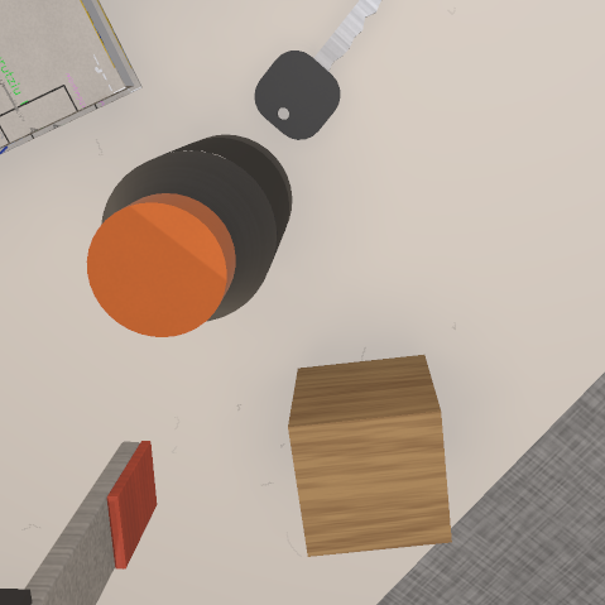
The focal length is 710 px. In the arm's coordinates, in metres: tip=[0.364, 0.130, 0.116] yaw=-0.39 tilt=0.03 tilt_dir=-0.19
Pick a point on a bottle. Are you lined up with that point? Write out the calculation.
Bottle: at (190, 235)
Where the gripper would land: (367, 272)
Offset right in the picture ≈ -0.040 m
Offset up in the picture ≈ 0.034 m
Picture right, in the arm's axes = (cos(yaw), sin(yaw)) = (cos(-0.39), sin(-0.39)) = (0.925, -0.380)
Picture up, in the arm's axes = (-sin(yaw), cos(yaw)) = (0.380, 0.925)
Move = offset right × picture right + offset up × picture up = -0.040 × (0.925, -0.380) + 0.034 × (0.380, 0.925) = (-0.024, 0.047) m
Target = tip + move = (0.364, 0.130) + (-0.024, 0.047) = (0.340, 0.177) m
Distance to move = √((-0.024)² + 0.047²) = 0.053 m
Lined up (within 0.02 m)? 0.053 ≥ 0.02, so no
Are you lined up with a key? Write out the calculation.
Key: at (308, 80)
Where the gripper would land: (367, 272)
Offset right in the picture ≈ -0.018 m
Offset up in the picture ≈ 0.066 m
Picture right, in the arm's axes = (cos(yaw), sin(yaw)) = (cos(-0.39), sin(-0.39)) = (0.925, -0.380)
Picture up, in the arm's axes = (-sin(yaw), cos(yaw)) = (0.380, 0.925)
Move = offset right × picture right + offset up × picture up = -0.018 × (0.925, -0.380) + 0.066 × (0.380, 0.925) = (0.008, 0.068) m
Target = tip + move = (0.364, 0.130) + (0.008, 0.068) = (0.372, 0.198) m
Distance to move = √(0.008² + 0.068²) = 0.068 m
Lined up (within 0.02 m)? 0.068 ≥ 0.02, so no
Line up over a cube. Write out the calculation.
Cube: at (369, 456)
Where the gripper would land: (367, 272)
Offset right in the picture ≈ 0.000 m
Offset up in the picture ≈ -0.048 m
Picture right, in the arm's axes = (cos(yaw), sin(yaw)) = (cos(-0.39), sin(-0.39)) = (0.925, -0.380)
Picture up, in the arm's axes = (-sin(yaw), cos(yaw)) = (0.380, 0.925)
Move = offset right × picture right + offset up × picture up = 0.000 × (0.925, -0.380) + (-0.048) × (0.380, 0.925) = (-0.018, -0.044) m
Target = tip + move = (0.364, 0.130) + (-0.018, -0.044) = (0.346, 0.086) m
Distance to move = √((-0.018)² + (-0.044)²) = 0.048 m
Lined up to begin with (within 0.02 m)? 0.048 ≥ 0.02, so no
